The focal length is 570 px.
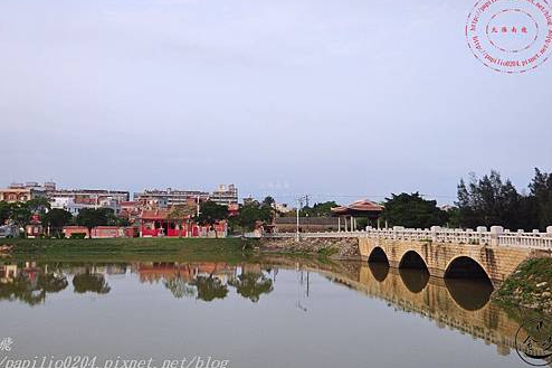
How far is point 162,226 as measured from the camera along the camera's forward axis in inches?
2358

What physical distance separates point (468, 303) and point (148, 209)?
172ft

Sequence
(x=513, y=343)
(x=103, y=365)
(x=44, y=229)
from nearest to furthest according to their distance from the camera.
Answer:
1. (x=103, y=365)
2. (x=513, y=343)
3. (x=44, y=229)

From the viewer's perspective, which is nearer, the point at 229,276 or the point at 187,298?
the point at 187,298

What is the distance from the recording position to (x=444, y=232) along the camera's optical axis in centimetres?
2789

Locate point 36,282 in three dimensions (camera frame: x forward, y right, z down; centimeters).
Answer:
(2807, -1198, 492)

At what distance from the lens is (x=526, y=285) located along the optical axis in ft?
61.1

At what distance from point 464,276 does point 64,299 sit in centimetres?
1870

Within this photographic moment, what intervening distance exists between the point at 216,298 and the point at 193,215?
36.4m

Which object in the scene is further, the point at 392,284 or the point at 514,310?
the point at 392,284

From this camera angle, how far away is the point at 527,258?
774 inches

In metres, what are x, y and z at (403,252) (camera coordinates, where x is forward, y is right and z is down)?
(33.31, 7.41, 3.95)

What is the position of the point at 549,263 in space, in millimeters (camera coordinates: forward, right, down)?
(18353, 8632, 2506)

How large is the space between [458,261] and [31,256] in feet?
104

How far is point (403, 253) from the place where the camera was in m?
33.4

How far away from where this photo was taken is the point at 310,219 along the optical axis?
70860 mm

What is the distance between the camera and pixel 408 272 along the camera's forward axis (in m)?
33.1

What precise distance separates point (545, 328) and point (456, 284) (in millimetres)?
10719

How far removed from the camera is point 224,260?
44116 mm

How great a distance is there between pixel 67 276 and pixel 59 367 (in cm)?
2029

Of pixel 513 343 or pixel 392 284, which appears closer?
pixel 513 343

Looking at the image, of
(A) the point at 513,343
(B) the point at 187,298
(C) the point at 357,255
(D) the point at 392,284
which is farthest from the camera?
(C) the point at 357,255

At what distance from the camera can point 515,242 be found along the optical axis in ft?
69.8
